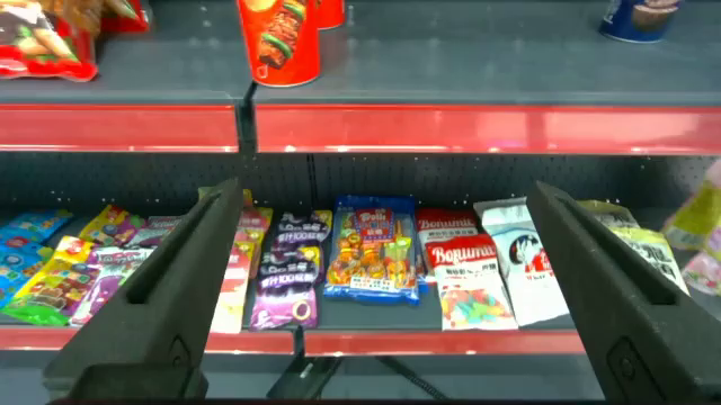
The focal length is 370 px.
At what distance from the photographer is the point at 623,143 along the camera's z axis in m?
0.317

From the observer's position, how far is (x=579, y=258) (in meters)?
0.098

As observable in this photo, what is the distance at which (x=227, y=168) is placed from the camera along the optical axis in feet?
2.452

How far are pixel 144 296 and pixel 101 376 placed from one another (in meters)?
0.022

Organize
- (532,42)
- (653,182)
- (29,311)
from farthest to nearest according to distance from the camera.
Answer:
1. (653,182)
2. (29,311)
3. (532,42)

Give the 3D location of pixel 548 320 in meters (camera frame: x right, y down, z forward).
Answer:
(0.323, 0.189, 0.626)

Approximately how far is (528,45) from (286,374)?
2.817 ft

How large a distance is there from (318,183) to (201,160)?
0.238 m

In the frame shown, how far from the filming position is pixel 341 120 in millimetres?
315

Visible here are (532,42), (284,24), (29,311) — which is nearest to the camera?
(284,24)

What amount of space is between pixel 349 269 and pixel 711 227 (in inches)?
26.05

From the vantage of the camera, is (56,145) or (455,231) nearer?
(56,145)

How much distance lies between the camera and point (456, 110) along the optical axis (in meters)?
0.310

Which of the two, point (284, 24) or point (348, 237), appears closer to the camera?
point (284, 24)

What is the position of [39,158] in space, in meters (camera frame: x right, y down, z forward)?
(-0.641, -0.104, 0.738)

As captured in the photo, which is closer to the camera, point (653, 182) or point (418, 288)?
point (418, 288)

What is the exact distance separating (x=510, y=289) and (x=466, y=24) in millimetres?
435

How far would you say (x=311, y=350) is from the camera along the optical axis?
2.050ft

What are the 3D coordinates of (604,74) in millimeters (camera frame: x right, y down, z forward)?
(239, -131, 355)

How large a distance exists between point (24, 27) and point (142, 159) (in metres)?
0.436

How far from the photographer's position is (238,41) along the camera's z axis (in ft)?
1.376

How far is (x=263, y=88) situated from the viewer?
337mm

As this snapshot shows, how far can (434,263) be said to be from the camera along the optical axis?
0.660 metres
